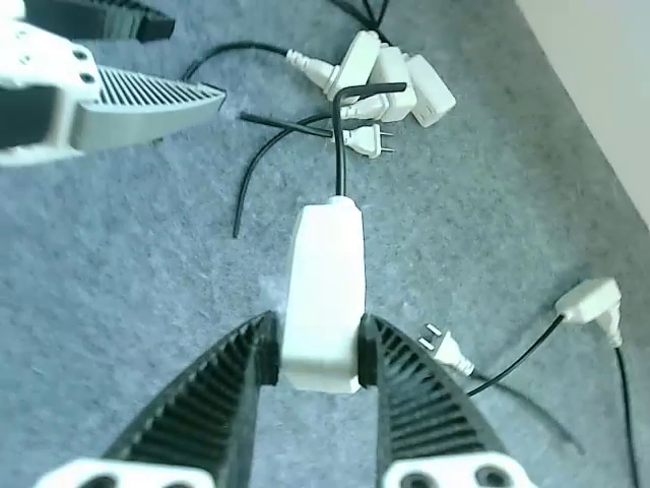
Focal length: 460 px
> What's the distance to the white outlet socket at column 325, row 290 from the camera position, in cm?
13.8
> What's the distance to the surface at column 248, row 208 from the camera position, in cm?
30.9
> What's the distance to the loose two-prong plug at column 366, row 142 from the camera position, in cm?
33.7
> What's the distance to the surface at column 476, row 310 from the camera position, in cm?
36.2
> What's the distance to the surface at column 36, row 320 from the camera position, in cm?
25.5
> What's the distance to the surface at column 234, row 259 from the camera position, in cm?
29.9
